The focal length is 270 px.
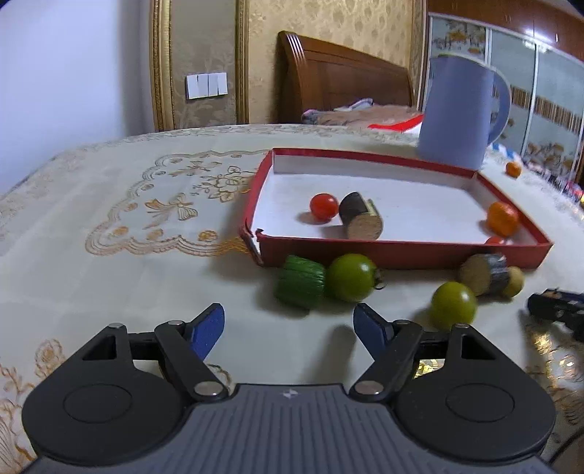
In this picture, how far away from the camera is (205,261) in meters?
0.212

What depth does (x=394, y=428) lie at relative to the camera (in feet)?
0.147

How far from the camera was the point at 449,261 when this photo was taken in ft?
0.673

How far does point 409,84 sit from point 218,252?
276.3 cm

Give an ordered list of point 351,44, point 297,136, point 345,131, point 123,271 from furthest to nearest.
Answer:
point 351,44 > point 345,131 > point 297,136 > point 123,271

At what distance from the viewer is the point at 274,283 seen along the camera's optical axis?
0.197m

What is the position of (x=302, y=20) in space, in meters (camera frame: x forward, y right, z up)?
(1.058, 0.065, 1.141)

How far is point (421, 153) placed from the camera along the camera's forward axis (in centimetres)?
49.2

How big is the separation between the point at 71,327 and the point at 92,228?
139mm

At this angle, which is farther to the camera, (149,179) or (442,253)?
(149,179)

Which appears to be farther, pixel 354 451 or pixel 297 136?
pixel 297 136

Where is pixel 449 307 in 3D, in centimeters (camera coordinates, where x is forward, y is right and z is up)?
(15.0, 10.2, -4.1)

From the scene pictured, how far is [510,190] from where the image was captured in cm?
40.3

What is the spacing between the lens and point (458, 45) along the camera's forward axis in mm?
2267

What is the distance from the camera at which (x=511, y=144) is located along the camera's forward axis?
240.4cm

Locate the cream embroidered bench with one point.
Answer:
(145,263)

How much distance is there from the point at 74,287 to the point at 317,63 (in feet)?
4.617

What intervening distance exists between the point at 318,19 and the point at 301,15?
0.153 meters
